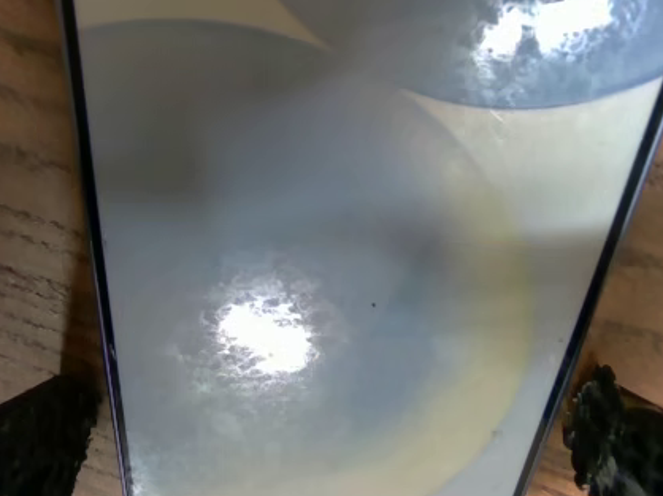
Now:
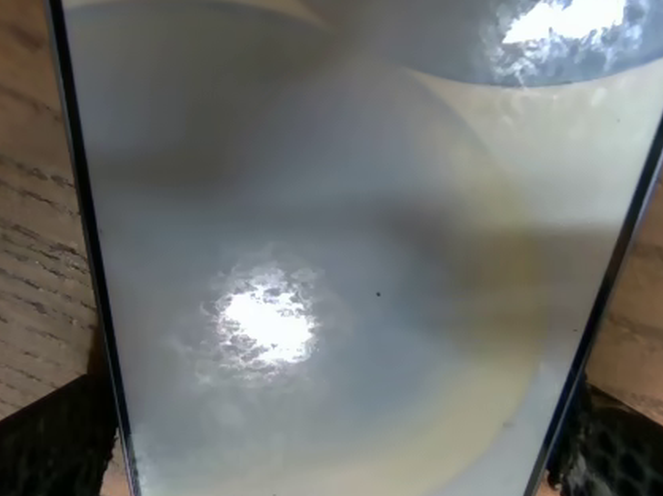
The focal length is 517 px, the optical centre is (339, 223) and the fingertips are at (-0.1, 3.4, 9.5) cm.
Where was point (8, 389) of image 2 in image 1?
out of view
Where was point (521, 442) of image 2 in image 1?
[508, 449]
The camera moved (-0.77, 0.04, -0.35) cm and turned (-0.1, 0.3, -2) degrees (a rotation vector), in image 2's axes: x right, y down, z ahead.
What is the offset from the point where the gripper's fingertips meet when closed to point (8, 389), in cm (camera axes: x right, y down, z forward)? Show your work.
Match in image 1: out of view, so can't triangulate
Depth by eye ~ 9.6 cm
Right of the camera = (x - centre x) * depth / focal length = (8 - 339) * 9.6 / 517 = -6.1 cm
Down from the camera = (y - centre y) * depth / focal length = (389 - 223) * 9.6 / 517 = 3.1 cm
Offset = (right, down, depth) - fingertips = (-6.1, 3.1, 9.6) - (-0.1, 3.4, 9.5) = (-6.0, -0.3, 0.1) cm
If I closed now, would that point be between the fingertips? no
